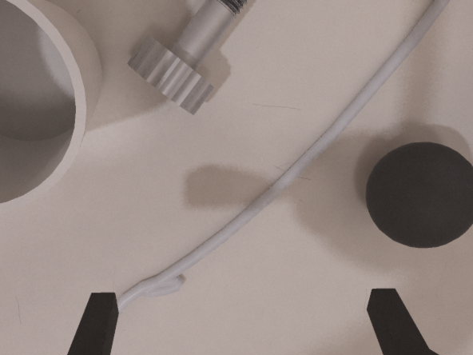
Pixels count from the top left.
Which way, and how far, should the hand shift sideways to be centered on the spot at pixel <253, 147>?
Answer:
Right 13 mm
Along the line the hand is pointing, how far ahead of the fingertips does the ball at <421, 194> lie?
Answer:
75 mm
fingers to the bolt at <188, 51> how far
Answer:
113 mm
Determine whether the spot at pixel <469, 193> is within 90 mm of the end-effector fingertips. Answer yes or no.
Answer:
No
